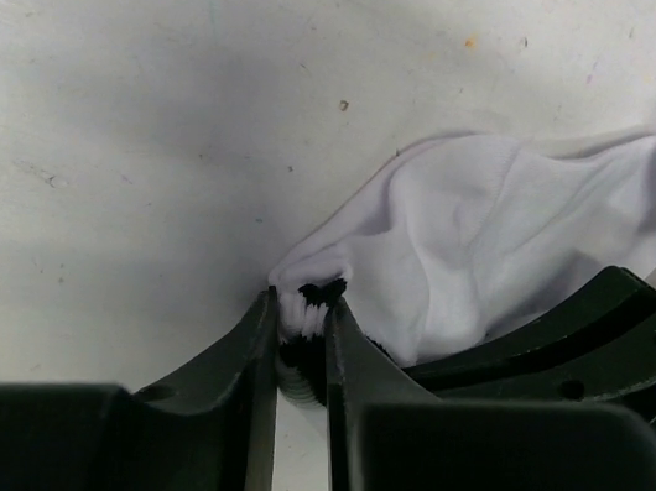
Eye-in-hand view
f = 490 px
Query: Tell me the distance from the viewpoint to pixel (57, 183). Give it in inches. Just the number.
Result: 4.4
Query: At what distance from the camera does pixel (415, 220) appear? Give it in inches. Just the number.
Result: 6.3
Query: Report the depth value at pixel (183, 16). Give it in inches. Just the number.
Result: 4.2
Query: In three-dimensional space, how far apart are pixel (380, 99) and pixel (183, 16)? Give it in inches. Just the number.
Result: 2.3
Query: Is distance camera to pixel (475, 178) smaller than 12 inches?
Result: Yes.
Query: Can you tell how far pixel (380, 99) is from the camera? Give it in inches. Just the number.
Result: 5.4
